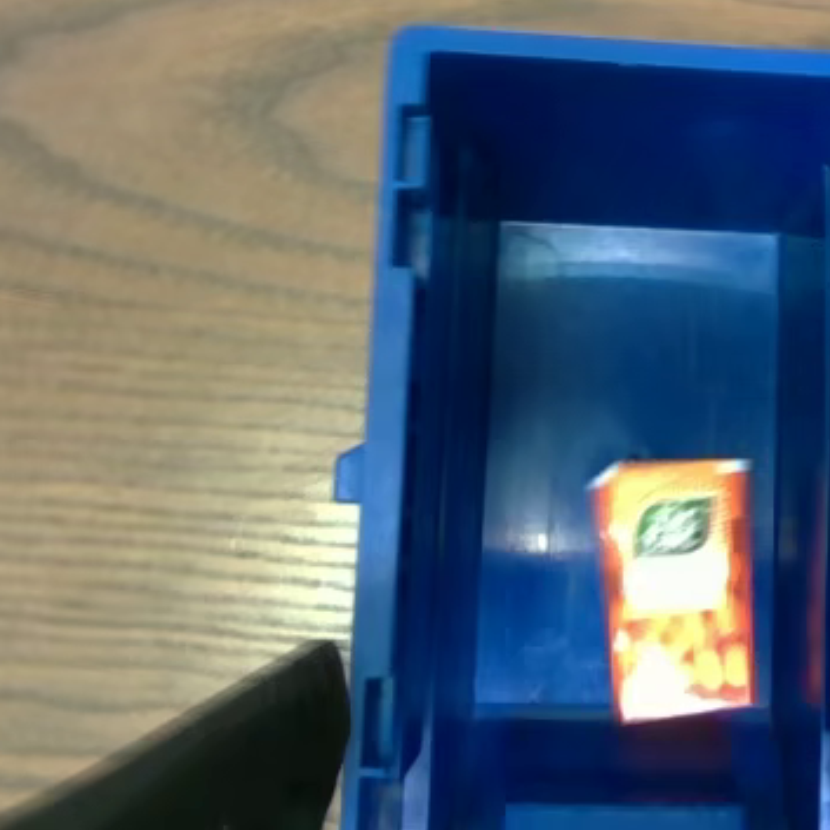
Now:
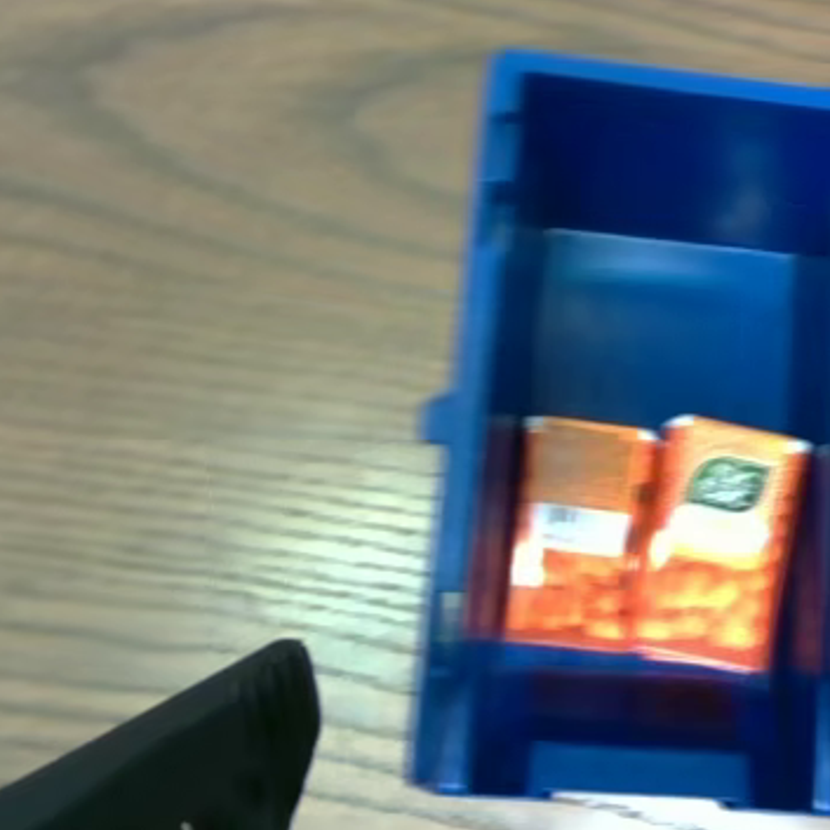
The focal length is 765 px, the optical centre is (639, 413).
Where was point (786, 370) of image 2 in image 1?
[776, 366]
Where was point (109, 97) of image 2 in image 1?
[7, 105]
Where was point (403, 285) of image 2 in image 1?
[345, 296]
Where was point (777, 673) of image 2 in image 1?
[776, 702]
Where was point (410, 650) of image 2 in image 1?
hidden
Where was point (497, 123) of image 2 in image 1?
[405, 117]
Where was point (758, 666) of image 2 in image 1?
[754, 698]
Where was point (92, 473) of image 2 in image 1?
[23, 525]
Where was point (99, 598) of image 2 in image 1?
[41, 659]
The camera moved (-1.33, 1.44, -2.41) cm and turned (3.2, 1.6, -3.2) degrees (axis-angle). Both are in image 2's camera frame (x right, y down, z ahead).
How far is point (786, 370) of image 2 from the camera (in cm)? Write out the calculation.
Match in image 1: (776, 366)
Lens distortion: small
Corrected for the turn = (776, 366) rotated by (-3.2, -1.6, 3.2) degrees = (755, 416)
Parallax in y = 416 - 370 = 46 px
Pixels from centre = 416 - 413 = 3 px
Depth = (focal length × move down - pixels from centre × move ahead) / parallax = (765 × 1.44 - 3 × (-2.41)) / 46 = (1101.6 - (-7.23)) / 46 = 1108.83 / 46 = 24.1 cm
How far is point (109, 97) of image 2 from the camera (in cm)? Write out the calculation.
Match in image 1: (7, 105)
Lens distortion: small
Corrected for the turn = (7, 105) rotated by (-3.2, -1.6, 3.2) degrees = (2, 112)
Parallax in x = 2 - 109 = -107 px
Pixels from centre = 2 - 639 = -637 px
Depth = (focal length × move right - pixels from centre × move ahead) / parallax = (765 × (-1.33) - (-637) × (-2.41)) / (-107) = (-1017.45 - 1535.17) / (-107) = -2552.62 / (-107) = 23.9 cm
